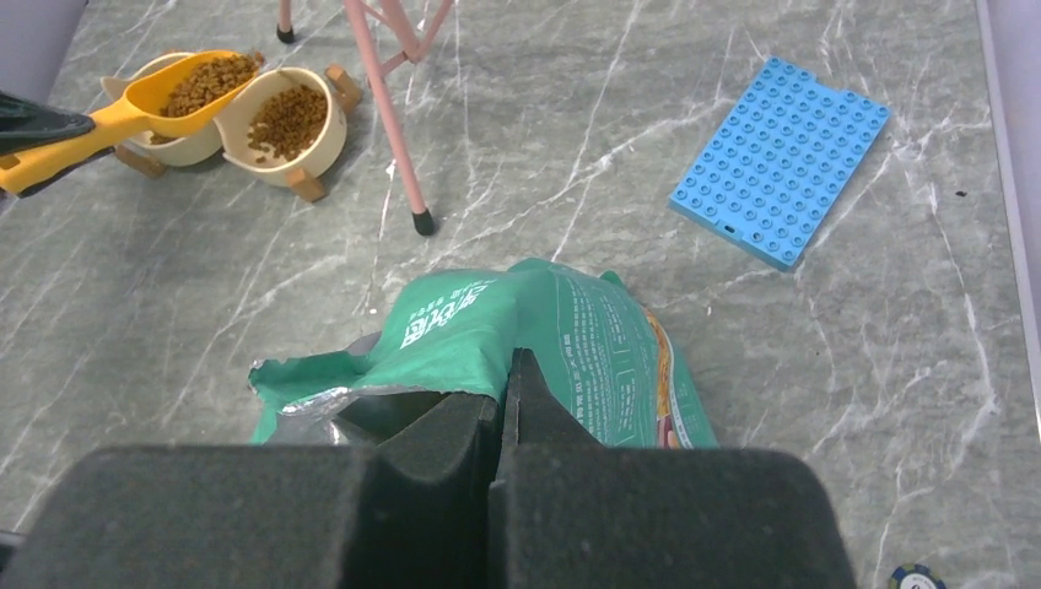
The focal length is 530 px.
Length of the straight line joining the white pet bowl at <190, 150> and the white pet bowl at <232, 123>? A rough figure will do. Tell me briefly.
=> Around 64 millimetres.
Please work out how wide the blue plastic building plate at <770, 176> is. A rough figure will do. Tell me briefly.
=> Approximately 126 millimetres.
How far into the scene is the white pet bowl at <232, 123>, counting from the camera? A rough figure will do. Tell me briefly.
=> 579 millimetres or so.
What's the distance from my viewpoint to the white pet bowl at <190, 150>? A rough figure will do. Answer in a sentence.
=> I'd estimate 595 millimetres.
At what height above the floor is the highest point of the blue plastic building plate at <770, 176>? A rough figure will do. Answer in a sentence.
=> It reaches 22 millimetres.
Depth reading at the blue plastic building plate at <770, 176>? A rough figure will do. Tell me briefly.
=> Estimated at 504 millimetres.
